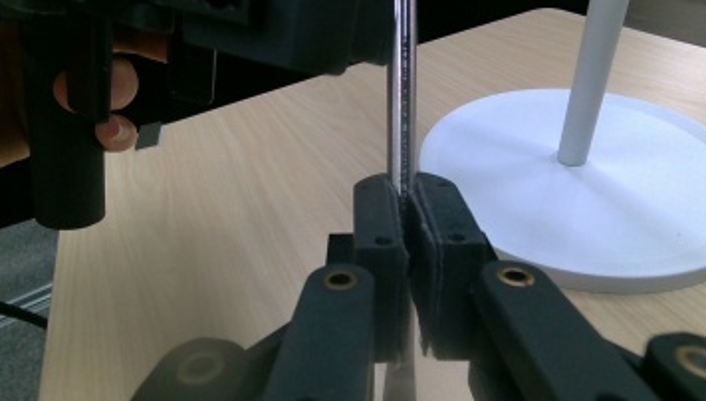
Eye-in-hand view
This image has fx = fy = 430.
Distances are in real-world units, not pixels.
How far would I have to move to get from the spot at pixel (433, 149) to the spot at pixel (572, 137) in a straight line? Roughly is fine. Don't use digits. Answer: nine centimetres
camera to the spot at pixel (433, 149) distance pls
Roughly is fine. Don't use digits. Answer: thirty-two centimetres
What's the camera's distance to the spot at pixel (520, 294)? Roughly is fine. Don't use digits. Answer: six centimetres
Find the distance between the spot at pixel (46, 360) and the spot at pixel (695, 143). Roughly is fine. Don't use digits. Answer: forty-two centimetres
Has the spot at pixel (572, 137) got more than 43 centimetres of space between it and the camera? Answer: nope
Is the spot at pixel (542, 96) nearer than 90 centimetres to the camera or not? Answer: yep
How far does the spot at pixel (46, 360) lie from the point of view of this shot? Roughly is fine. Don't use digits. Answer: twenty-four centimetres
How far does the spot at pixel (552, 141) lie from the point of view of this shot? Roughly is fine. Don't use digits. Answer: thirty-one centimetres
